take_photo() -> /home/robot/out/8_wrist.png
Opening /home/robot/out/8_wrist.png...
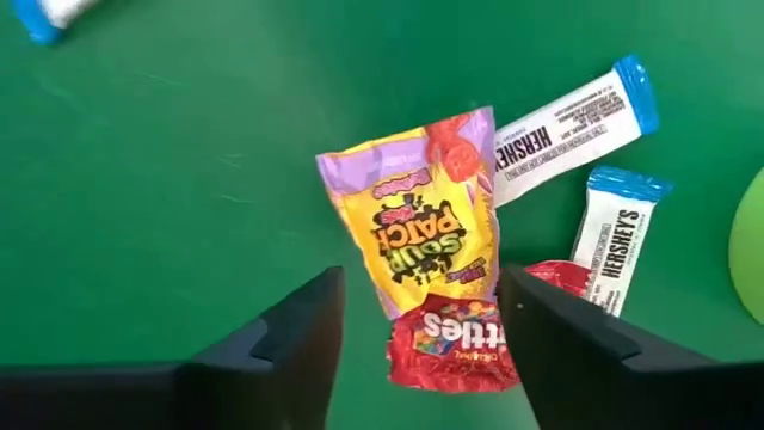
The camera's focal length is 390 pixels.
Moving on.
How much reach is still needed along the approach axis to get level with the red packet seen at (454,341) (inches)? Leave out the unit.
2.1
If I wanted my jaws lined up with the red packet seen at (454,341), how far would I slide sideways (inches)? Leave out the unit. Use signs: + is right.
0.8
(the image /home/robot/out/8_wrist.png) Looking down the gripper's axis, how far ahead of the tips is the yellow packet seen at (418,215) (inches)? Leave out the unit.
2.1
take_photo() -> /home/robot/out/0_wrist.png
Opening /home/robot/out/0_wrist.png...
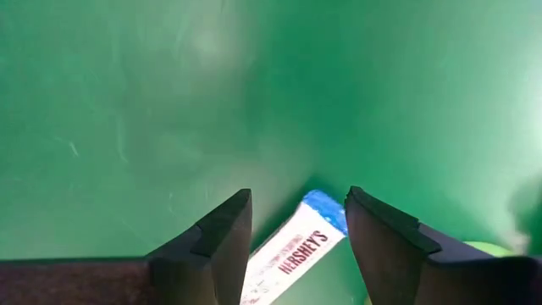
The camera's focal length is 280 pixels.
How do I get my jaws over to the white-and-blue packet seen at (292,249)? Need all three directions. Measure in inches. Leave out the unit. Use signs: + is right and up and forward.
-0.1, -1.6, 0.7
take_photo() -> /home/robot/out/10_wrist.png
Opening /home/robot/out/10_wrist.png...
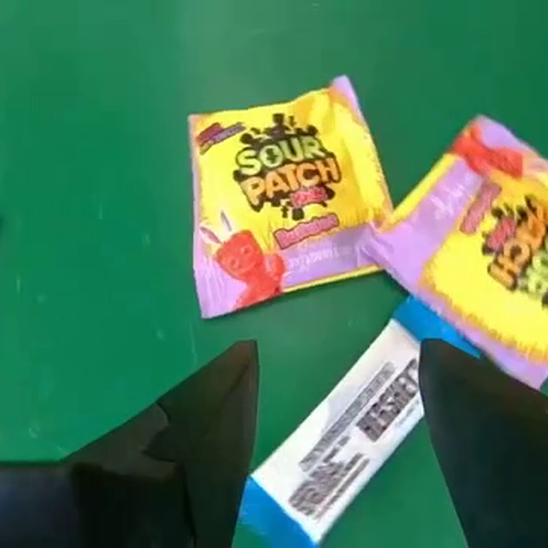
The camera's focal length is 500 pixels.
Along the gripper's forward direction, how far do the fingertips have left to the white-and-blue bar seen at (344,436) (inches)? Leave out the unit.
1.5
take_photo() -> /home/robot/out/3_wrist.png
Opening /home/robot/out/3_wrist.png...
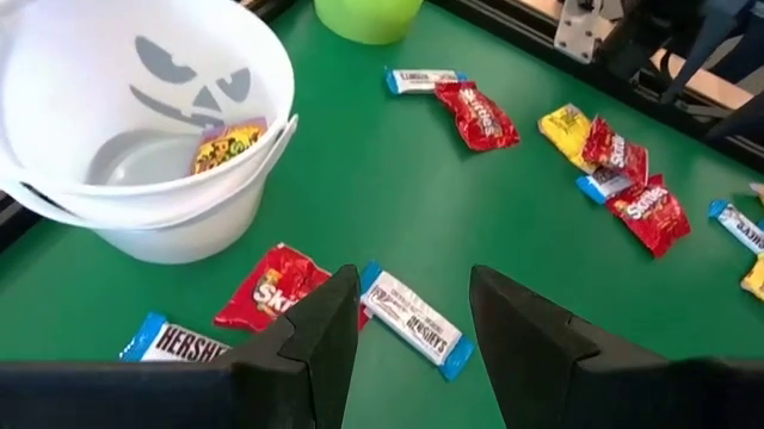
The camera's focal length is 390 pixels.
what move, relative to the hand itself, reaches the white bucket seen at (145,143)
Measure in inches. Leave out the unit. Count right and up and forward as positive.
-7.5, 0.4, 7.5
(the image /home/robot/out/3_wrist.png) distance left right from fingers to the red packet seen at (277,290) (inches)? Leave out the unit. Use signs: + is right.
-3.2
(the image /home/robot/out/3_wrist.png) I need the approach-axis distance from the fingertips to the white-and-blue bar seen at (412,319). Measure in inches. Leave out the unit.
5.2
